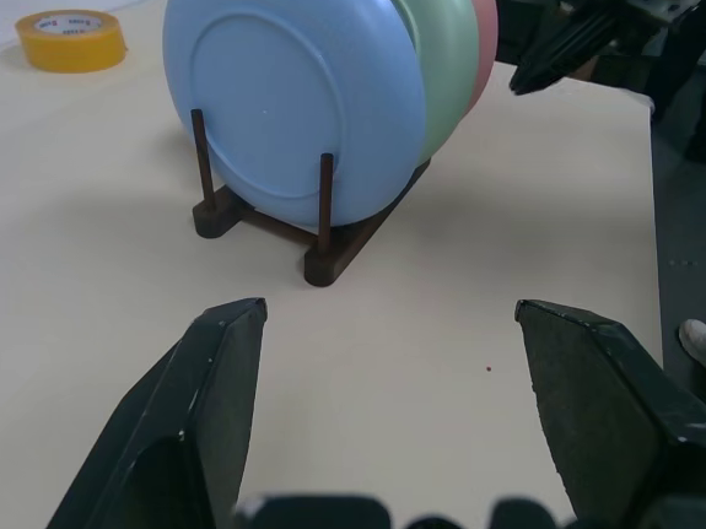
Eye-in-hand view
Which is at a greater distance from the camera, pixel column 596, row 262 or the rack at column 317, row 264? pixel column 596, row 262
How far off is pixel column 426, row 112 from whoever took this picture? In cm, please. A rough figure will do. 28
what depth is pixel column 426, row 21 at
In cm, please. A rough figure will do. 27
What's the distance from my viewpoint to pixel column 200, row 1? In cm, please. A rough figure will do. 26
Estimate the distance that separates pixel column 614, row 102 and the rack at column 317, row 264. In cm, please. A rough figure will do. 51
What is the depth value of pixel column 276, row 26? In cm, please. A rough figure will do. 25
